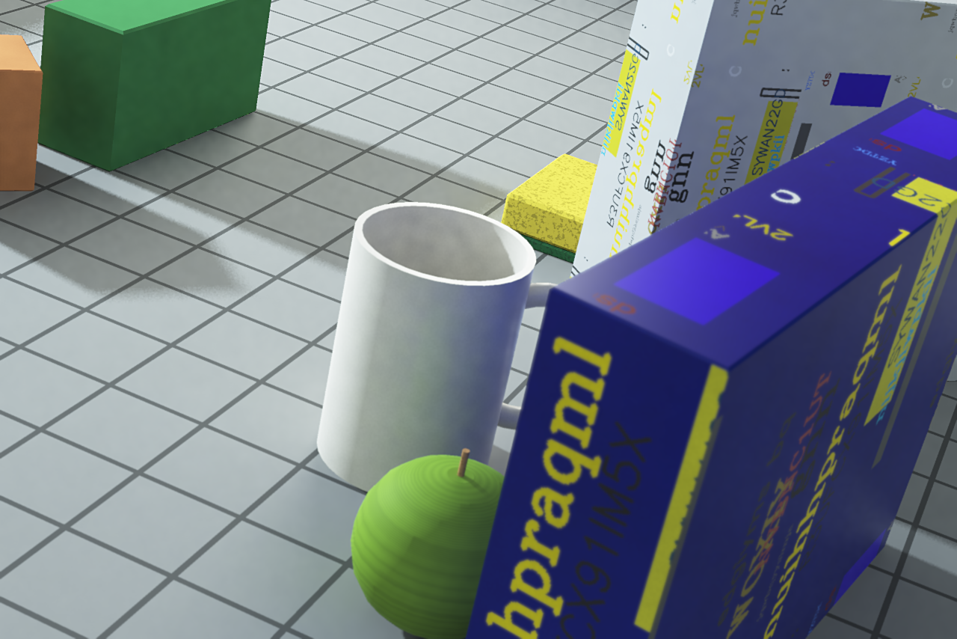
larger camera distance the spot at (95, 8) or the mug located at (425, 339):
the spot at (95, 8)
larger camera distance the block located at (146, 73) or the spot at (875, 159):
the block located at (146, 73)
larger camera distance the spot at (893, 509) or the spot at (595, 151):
the spot at (595, 151)
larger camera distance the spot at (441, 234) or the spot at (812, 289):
the spot at (441, 234)
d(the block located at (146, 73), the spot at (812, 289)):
52 centimetres
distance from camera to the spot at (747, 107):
70 centimetres
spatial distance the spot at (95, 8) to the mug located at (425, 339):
35 centimetres
